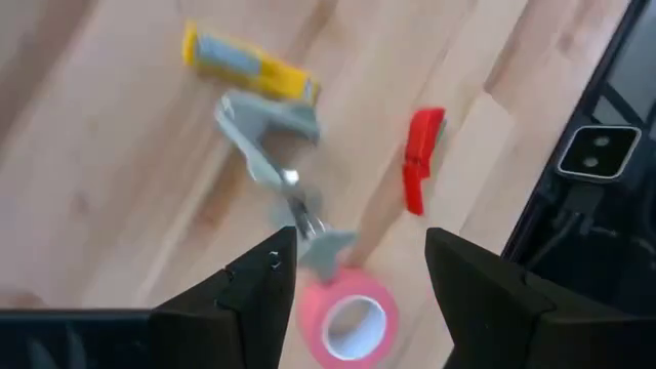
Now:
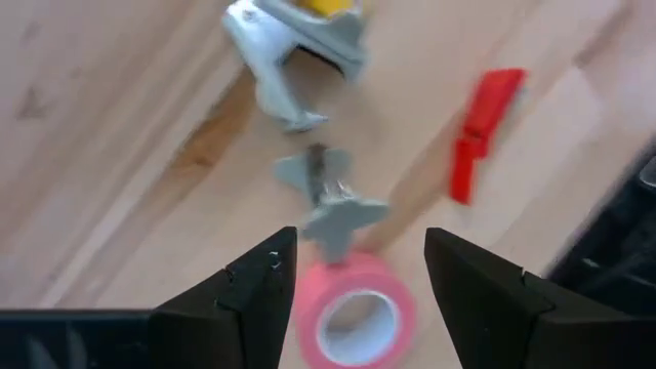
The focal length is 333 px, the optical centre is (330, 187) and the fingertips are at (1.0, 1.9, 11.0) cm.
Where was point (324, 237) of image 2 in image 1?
[315, 262]
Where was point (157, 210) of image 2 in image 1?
[186, 259]
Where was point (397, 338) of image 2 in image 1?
[387, 333]
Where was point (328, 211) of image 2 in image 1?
[314, 244]
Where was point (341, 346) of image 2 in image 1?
[343, 346]
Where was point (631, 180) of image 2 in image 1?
[551, 169]
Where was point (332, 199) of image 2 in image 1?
[315, 233]
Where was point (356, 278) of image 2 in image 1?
[347, 288]
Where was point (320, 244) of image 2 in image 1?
[312, 268]
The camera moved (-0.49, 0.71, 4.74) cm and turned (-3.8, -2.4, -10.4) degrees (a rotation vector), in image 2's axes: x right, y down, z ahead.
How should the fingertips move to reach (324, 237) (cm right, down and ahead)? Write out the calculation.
Match in image 1: (315, 262)
Lens distortion: small
With the camera's turn undone = (315, 262) rotated by (3.8, 2.4, 10.4) degrees = (318, 236)
Shift in x = 318 - 324 = -6 px, too small to triangulate
Depth ~ 14.0 cm
Right of the camera = (x - centre x) * depth / focal length = (324 - 330) * 14.0 / 333 = -0.3 cm
Down from the camera = (y - centre y) * depth / focal length = (237 - 187) * 14.0 / 333 = 2.1 cm
Offset = (right, down, depth) - fingertips = (-0.3, 2.1, 14.0) - (1.0, 1.9, 11.0) = (-1.3, 0.2, 3.0) cm
Would the fingertips close on that exact spot? no
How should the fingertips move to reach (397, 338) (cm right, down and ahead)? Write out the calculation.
Match in image 1: (387, 333)
Lens distortion: small
With the camera's turn undone = (387, 333) rotated by (3.8, 2.4, 10.4) degrees = (375, 317)
Shift in x = 375 - 397 = -22 px
Pixels from centre = 375 - 330 = 45 px
Depth = (focal length * move right - pixels from centre * move ahead) / shift = (333 * (-0.49) - 45 * 4.74) / (-22) = (-163.17 - 213.3) / (-22) = -376.47 / (-22) = 17.1 cm
Right of the camera = (x - centre x) * depth / focal length = (397 - 330) * 17.1 / 333 = 3.4 cm
Down from the camera = (y - centre y) * depth / focal length = (338 - 187) * 17.1 / 333 = 7.8 cm
Offset = (right, down, depth) - fingertips = (3.4, 7.8, 17.1) - (1.0, 1.9, 11.0) = (2.4, 5.9, 6.1) cm
Would the fingertips close on that exact spot? no
